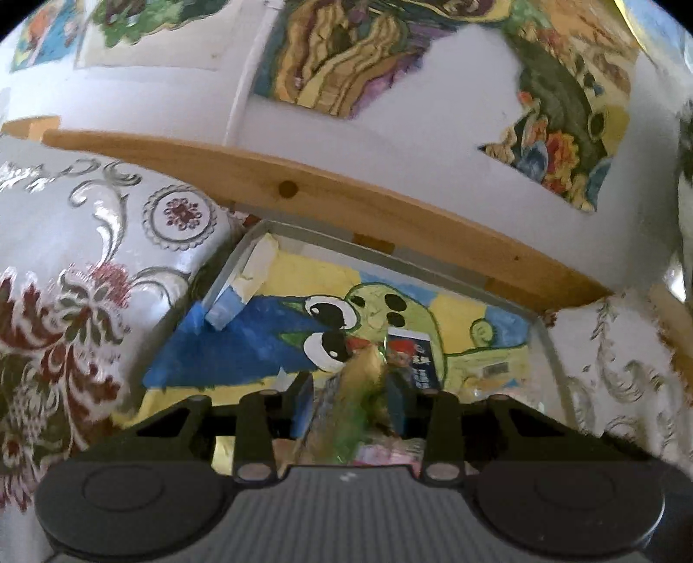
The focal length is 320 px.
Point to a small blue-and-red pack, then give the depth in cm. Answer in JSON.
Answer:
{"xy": [409, 355], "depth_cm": 28.1}

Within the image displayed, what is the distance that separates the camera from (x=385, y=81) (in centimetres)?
31.6

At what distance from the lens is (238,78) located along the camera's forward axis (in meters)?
0.301

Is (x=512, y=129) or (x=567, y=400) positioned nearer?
(x=567, y=400)

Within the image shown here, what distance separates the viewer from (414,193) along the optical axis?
0.389 meters

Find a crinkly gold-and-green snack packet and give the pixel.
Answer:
(360, 389)

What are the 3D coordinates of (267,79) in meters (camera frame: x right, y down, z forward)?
(-0.097, -0.261, 0.306)

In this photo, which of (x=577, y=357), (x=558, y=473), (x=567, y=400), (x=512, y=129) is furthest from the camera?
(x=512, y=129)

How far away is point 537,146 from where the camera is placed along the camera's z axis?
0.354 meters

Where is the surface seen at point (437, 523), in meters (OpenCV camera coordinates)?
(0.015, 0.038, 0.044)

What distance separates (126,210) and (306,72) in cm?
25.6

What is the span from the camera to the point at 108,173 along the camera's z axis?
7.85 inches

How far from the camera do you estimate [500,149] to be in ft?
1.178

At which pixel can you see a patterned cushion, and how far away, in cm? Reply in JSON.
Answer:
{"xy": [86, 260], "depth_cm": 17.1}

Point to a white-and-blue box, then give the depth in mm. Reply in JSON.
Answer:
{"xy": [243, 286], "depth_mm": 273}

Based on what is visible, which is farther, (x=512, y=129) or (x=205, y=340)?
(x=512, y=129)

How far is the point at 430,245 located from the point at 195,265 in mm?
248

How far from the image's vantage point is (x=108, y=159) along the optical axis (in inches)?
8.46

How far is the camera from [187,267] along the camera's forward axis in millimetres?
231

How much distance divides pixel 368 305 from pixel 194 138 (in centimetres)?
29.9

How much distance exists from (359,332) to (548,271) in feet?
0.909
